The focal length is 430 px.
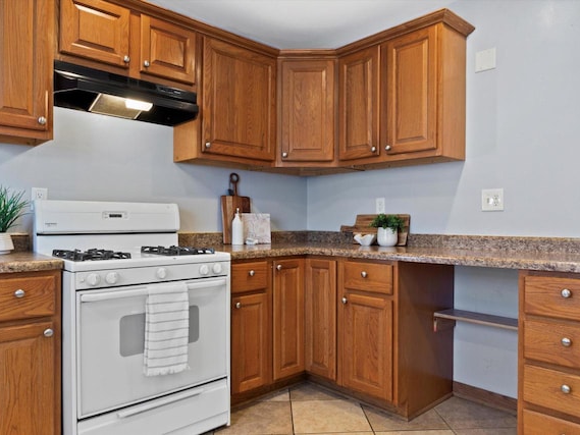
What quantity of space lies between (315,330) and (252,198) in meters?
1.05

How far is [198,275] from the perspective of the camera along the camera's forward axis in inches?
79.2

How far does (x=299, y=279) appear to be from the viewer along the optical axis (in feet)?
8.28

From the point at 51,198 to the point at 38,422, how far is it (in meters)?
1.08

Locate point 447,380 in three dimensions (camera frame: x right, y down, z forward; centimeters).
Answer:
(92, 94, 244)

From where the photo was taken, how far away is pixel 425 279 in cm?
228

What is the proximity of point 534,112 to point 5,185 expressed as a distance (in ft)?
8.69

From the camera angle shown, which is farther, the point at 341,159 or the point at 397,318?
the point at 341,159

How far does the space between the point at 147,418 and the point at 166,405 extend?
9cm

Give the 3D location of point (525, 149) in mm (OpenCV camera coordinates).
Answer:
(1232, -357, 2195)

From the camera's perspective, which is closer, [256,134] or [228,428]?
[228,428]

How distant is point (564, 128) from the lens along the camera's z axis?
2.06 meters

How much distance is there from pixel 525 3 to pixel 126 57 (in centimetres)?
208

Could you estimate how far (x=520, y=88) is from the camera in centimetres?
221

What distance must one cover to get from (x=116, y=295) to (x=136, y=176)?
3.18 feet

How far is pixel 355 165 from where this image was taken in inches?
109

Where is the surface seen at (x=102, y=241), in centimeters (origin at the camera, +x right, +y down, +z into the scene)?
(-98, 13, 227)

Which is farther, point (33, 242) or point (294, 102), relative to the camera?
point (294, 102)

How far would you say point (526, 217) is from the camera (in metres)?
2.19

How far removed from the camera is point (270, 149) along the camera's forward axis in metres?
2.84

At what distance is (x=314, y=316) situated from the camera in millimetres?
2506
